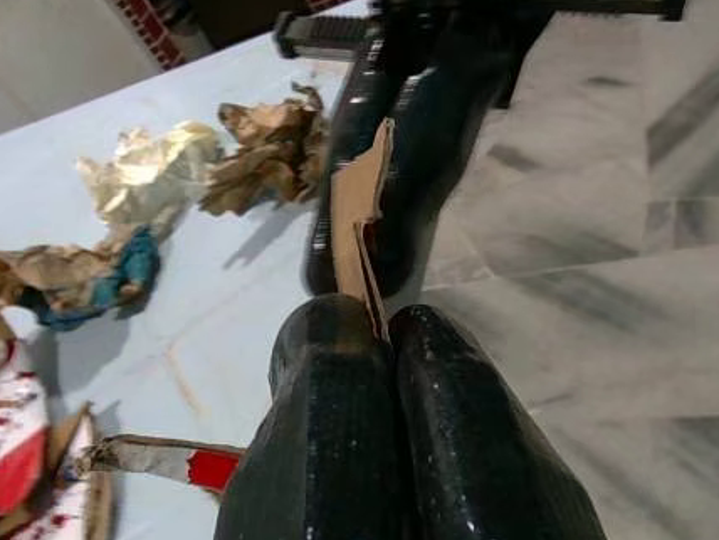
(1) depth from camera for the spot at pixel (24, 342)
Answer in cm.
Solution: 43.1 centimeters
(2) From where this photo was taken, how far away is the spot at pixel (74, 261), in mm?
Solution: 405 millimeters
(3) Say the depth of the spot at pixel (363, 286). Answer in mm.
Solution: 100 millimeters
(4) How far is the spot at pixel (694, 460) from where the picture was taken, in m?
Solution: 0.903 meters
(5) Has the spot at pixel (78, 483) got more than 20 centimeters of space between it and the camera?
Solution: Yes
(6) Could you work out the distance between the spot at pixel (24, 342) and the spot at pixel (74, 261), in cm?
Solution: 7.4 centimeters
